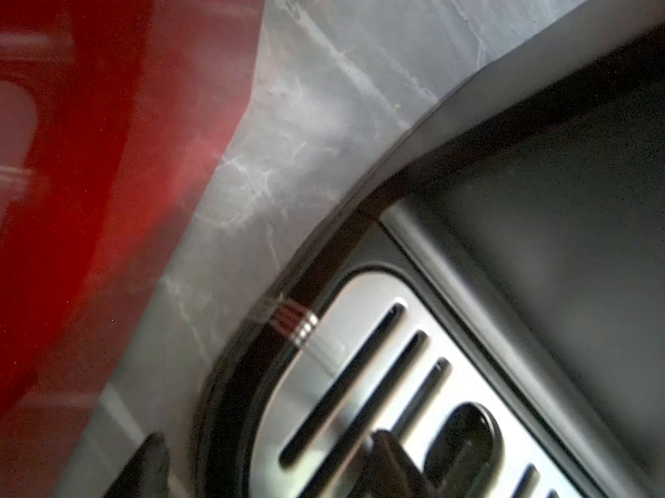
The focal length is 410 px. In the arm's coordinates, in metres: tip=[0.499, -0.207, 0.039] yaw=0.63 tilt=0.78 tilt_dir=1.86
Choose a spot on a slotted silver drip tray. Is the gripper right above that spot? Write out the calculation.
Slotted silver drip tray: at (380, 370)
Spot straight below the gripper: (269, 450)
Offset right in the picture: about 0.030 m
Offset up in the picture: about 0.016 m
Picture right, in the arm's axes = (cos(yaw), sin(yaw)) = (cos(0.63), sin(0.63)) = (0.808, 0.589)
Picture up, in the arm's axes = (-sin(yaw), cos(yaw)) = (-0.589, 0.808)
Move = offset right * picture right + offset up * picture up = 0.030 * (0.808, 0.589) + 0.016 * (-0.589, 0.808) = (0.015, 0.031) m
Goal = tip + move = (0.499, -0.207) + (0.015, 0.031) = (0.514, -0.176) m
Length of the move = sqrt(0.015^2 + 0.031^2) = 0.034 m
Lined up (within 0.02 m)? 0.034 >= 0.02, so no
